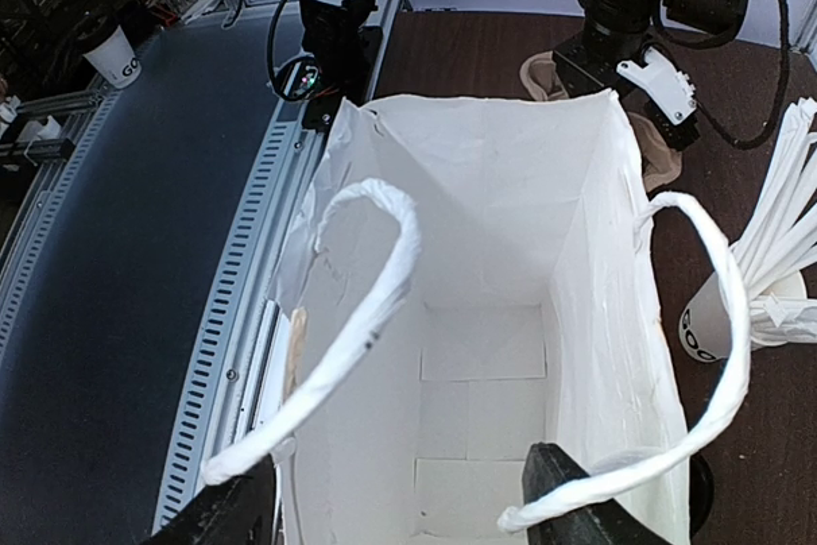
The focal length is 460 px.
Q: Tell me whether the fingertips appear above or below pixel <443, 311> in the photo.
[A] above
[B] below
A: B
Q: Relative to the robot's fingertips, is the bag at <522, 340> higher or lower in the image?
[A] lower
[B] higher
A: B
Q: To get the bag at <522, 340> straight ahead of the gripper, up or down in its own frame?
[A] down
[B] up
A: A
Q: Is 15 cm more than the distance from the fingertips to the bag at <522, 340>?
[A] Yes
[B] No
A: B
